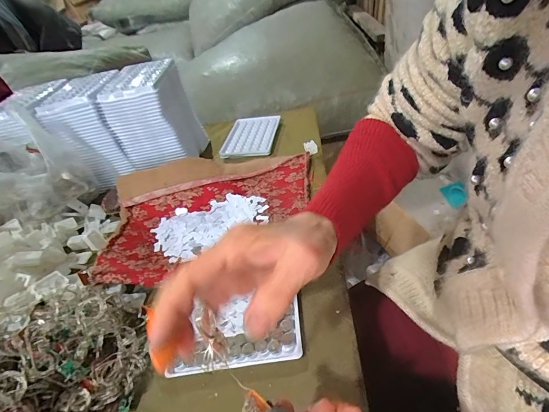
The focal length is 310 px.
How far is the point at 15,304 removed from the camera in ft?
1.03

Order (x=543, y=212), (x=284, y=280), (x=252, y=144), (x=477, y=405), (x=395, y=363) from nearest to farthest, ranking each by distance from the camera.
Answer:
(x=543, y=212) < (x=284, y=280) < (x=477, y=405) < (x=395, y=363) < (x=252, y=144)

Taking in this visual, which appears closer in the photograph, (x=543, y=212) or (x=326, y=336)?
(x=543, y=212)

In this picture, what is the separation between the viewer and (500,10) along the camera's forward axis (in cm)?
18.3

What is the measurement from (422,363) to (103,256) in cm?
38.8

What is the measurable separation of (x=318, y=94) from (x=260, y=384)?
130.3 cm

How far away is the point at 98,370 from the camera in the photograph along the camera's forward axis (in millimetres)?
278

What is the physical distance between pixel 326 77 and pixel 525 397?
1393 millimetres

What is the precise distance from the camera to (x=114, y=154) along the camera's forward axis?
49.0 centimetres

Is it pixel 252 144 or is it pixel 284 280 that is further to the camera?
pixel 252 144

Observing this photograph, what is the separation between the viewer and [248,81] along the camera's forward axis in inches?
54.23

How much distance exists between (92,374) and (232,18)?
8.128ft

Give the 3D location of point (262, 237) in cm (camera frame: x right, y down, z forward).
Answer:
(-0.8, 2.0, 20.6)

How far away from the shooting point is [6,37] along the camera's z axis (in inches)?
44.07

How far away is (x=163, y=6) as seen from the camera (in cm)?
202.1

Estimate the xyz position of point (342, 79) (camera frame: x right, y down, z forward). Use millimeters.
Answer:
(304, -565, 1394)

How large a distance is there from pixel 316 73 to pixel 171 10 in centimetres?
130.9

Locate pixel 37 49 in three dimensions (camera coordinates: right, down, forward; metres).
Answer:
(-0.888, -0.590, 1.233)

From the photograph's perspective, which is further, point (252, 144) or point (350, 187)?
point (252, 144)

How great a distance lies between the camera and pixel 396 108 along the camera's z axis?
318mm

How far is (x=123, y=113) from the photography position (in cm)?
44.4

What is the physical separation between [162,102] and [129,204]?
0.15m

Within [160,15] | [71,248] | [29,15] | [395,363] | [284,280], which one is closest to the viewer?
[284,280]
